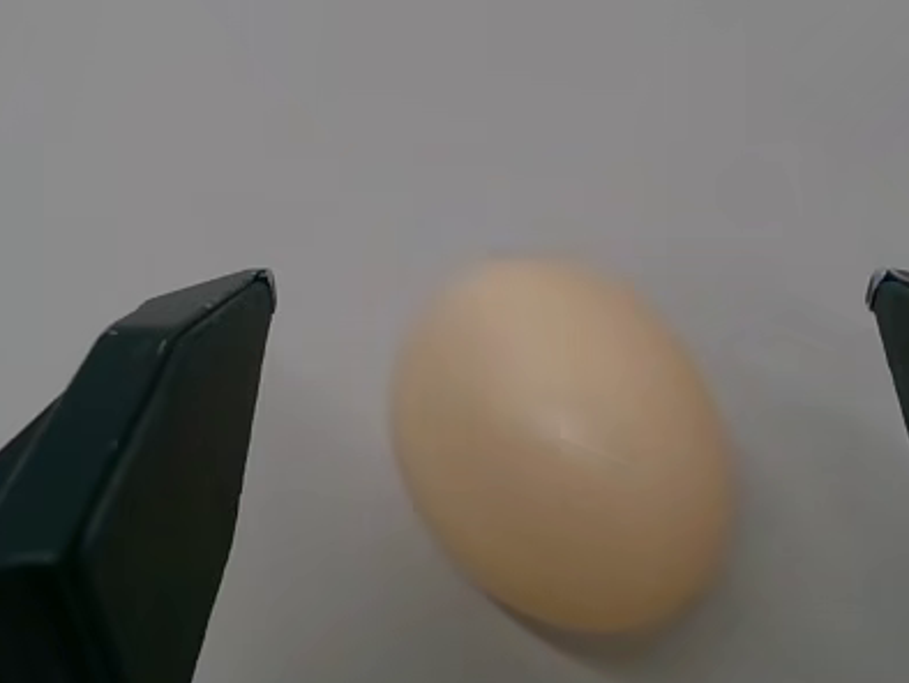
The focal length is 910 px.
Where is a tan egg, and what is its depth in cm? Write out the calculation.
Location: (561, 444)
Edges: (427, 311), (703, 587)
Size in pixels = sqrt((703 - 427)^2 + (587 - 311)^2) = 390 px
Real size ≈ 5.1 cm
Depth = focal length * real size / size in pixels = 910 * 5.1 / 390 = 11.9 cm
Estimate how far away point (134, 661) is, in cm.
6.4
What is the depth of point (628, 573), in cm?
11.1
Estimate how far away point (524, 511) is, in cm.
11.5
